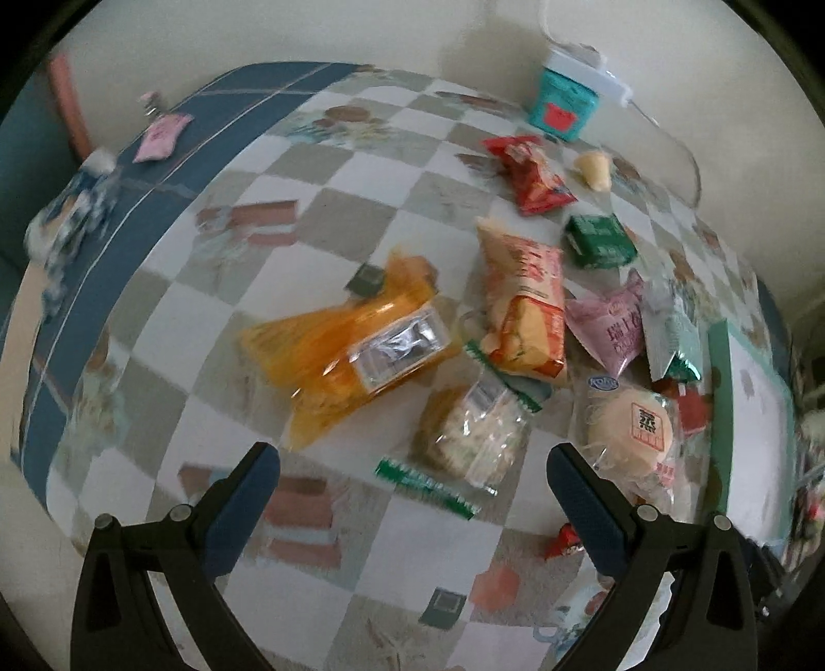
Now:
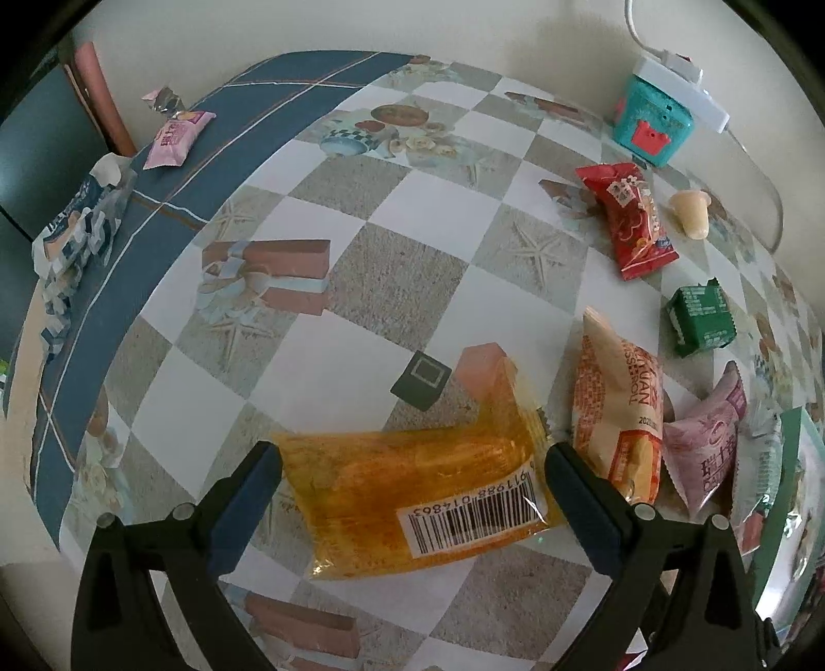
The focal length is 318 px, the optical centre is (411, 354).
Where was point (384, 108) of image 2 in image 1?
[335, 108]
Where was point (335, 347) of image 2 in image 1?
[303, 264]
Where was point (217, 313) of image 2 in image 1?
[211, 254]
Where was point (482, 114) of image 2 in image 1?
[414, 110]
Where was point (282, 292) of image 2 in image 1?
[262, 235]
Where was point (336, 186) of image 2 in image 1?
[300, 165]
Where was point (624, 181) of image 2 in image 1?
[521, 145]
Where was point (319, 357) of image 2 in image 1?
[292, 272]
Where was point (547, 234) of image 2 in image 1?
[460, 188]
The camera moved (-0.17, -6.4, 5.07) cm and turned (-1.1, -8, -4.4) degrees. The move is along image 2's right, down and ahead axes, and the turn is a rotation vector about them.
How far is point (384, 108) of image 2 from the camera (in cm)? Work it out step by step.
In image 1: (335, 108)
Lens distortion: too large to triangulate
Depth ≈ 22.9 cm
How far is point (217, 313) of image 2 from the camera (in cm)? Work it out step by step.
In image 1: (211, 254)
Lens distortion: too large to triangulate
Depth ≈ 15.7 cm
